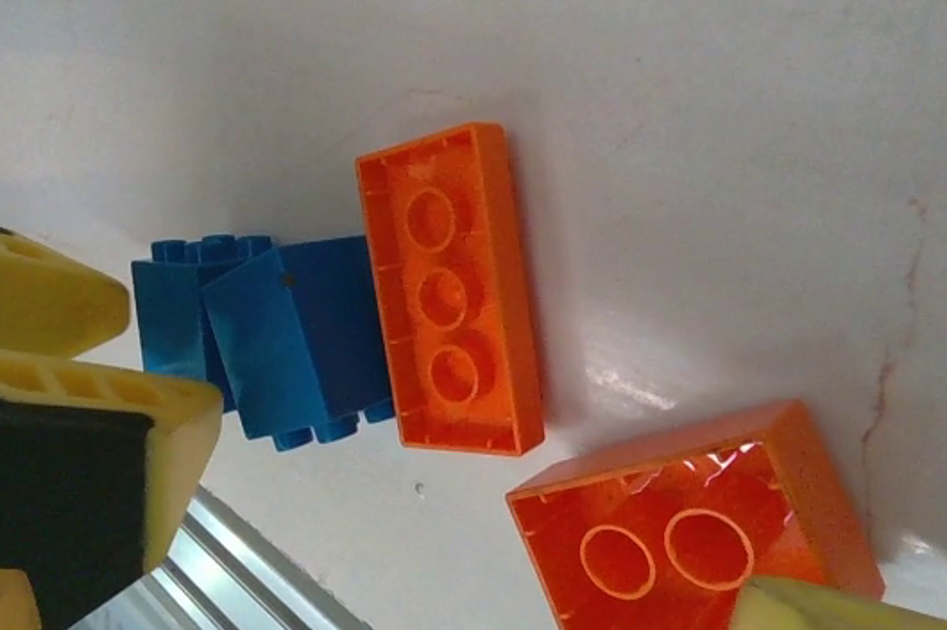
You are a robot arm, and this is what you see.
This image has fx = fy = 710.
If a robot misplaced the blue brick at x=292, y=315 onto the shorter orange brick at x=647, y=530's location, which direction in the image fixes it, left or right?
Left.
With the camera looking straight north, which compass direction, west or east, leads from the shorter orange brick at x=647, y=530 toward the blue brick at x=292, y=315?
West.
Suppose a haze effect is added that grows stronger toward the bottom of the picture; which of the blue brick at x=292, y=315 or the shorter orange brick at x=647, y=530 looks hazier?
The shorter orange brick.
